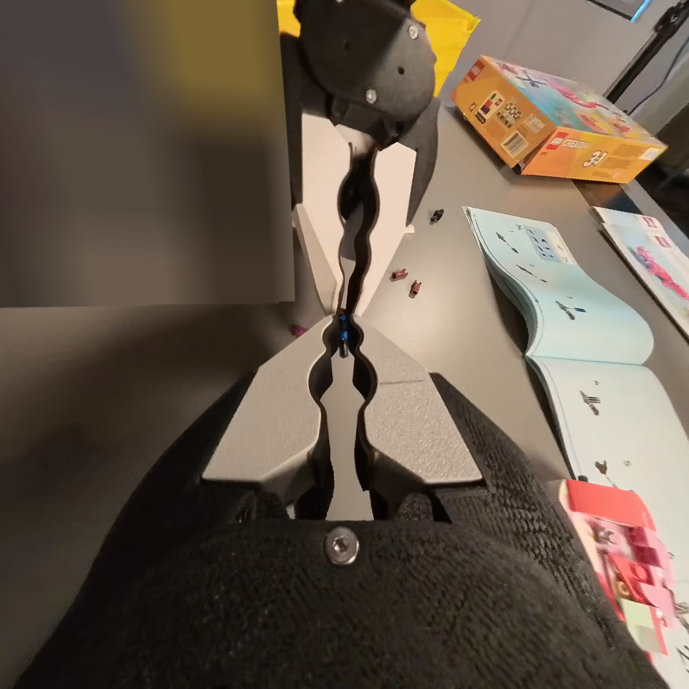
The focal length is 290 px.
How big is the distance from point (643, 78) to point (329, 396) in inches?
149.13

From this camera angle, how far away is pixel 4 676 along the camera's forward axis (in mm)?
99

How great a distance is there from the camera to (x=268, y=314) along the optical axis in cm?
19.7

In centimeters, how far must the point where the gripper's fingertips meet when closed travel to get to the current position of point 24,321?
17.3

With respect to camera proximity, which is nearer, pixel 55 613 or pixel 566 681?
pixel 566 681

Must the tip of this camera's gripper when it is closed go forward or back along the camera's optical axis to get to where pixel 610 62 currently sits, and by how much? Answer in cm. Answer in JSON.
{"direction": "forward", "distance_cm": 221.1}

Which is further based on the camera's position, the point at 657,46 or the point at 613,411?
the point at 657,46

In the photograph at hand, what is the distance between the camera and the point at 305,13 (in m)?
0.13

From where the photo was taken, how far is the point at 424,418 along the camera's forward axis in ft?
0.26

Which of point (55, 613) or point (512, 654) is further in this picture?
point (55, 613)

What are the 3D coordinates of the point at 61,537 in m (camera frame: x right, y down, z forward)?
(-0.117, 0.080, 0.119)

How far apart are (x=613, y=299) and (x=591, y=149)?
27.4 centimetres

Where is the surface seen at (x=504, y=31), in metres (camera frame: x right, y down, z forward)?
(1.205, -2.361, 2.180)

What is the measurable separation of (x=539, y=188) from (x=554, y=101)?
0.404 feet

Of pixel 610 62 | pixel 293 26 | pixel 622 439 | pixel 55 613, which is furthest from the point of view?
pixel 610 62

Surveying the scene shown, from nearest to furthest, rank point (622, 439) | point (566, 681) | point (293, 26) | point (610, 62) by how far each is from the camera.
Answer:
point (566, 681) < point (622, 439) < point (293, 26) < point (610, 62)

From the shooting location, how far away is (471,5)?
2.06 meters

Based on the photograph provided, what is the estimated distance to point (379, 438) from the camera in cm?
7.4

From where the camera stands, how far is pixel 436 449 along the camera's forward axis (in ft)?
0.23

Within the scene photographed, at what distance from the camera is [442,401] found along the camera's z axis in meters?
0.09

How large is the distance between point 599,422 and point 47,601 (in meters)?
0.32

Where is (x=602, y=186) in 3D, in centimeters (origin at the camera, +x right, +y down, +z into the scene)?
(41.4, -25.4, 46.4)

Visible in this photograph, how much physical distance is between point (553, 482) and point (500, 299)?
0.16 m

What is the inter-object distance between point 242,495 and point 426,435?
0.150 feet

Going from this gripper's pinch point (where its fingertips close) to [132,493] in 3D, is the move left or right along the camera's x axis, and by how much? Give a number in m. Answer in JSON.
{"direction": "left", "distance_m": 0.097}

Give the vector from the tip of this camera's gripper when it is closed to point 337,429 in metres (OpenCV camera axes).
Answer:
(-0.004, 0.063, 0.017)

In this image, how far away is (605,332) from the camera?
24.4cm
